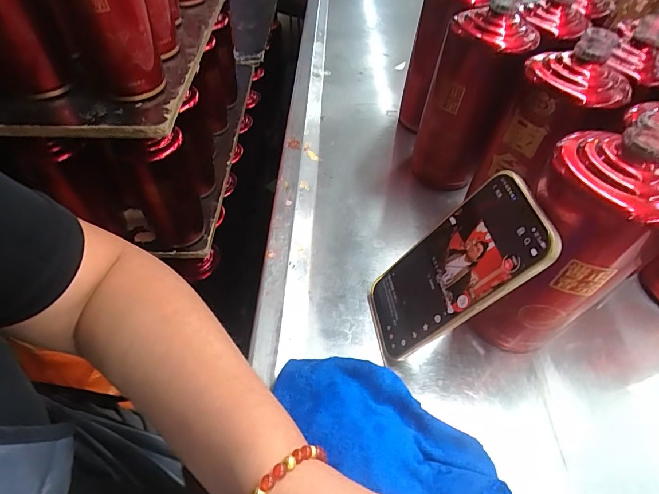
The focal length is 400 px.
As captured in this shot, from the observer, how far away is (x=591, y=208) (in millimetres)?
230

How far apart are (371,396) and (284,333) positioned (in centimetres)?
8.9

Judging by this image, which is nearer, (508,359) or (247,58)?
(508,359)

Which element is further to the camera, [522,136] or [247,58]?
[247,58]

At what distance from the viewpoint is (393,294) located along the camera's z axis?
34.0 cm

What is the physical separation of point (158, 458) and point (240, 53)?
861 mm

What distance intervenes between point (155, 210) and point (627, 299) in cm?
56.1

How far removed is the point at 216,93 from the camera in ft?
2.31

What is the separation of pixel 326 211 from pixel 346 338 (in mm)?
158

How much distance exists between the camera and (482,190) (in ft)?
0.93

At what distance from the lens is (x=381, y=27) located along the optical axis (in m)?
1.20

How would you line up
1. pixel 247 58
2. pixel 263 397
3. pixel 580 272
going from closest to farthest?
pixel 263 397 < pixel 580 272 < pixel 247 58

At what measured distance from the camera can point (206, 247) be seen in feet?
1.97

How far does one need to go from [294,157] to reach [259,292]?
19.8 centimetres

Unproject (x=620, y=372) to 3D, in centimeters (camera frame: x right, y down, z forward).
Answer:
(24.5, 10.6, 33.5)

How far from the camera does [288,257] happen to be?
1.274ft

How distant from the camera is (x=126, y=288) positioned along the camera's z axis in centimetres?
27.0

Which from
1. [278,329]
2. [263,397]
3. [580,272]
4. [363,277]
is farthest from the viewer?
[363,277]

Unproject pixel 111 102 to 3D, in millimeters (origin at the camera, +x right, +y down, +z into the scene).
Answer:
(-236, -156, 430)

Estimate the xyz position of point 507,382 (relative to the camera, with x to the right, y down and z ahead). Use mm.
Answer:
(145, 111, 324)

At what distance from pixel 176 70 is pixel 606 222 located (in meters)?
0.48

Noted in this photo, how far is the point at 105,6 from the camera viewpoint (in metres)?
0.37

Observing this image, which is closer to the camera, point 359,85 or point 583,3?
point 583,3
